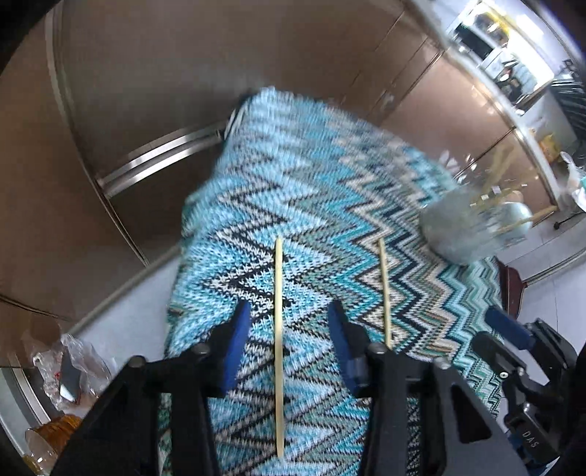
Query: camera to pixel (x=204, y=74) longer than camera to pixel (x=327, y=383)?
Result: yes
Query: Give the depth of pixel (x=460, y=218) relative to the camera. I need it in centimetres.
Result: ~22.6 cm
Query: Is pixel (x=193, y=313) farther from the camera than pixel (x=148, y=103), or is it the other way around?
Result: pixel (x=148, y=103)
